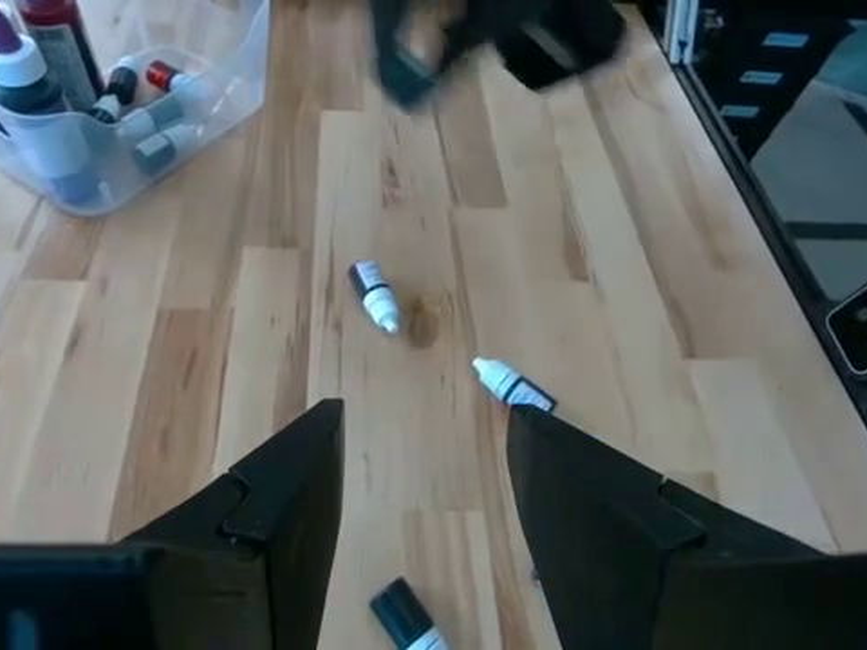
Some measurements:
How much does the wrist need to advance for the fingertips to be even with the bottle @ 374,291?
236mm

left or right for the white cap @ 17,69
left

how far sideways is the bottle @ 374,291 from the tool tip
17mm left

The white cap @ 17,69 — how far ahead of the fingertips along the approach axis?
234mm

